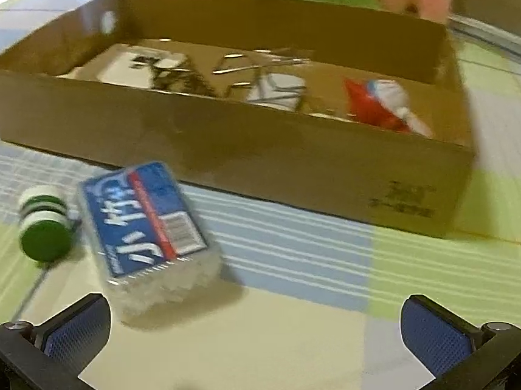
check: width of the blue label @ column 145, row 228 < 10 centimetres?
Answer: Yes.
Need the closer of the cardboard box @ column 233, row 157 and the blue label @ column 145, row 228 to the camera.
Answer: blue label
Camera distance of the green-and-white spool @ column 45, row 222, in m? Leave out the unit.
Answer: 0.224
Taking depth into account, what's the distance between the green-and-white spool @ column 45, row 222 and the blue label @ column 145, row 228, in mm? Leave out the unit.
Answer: 59
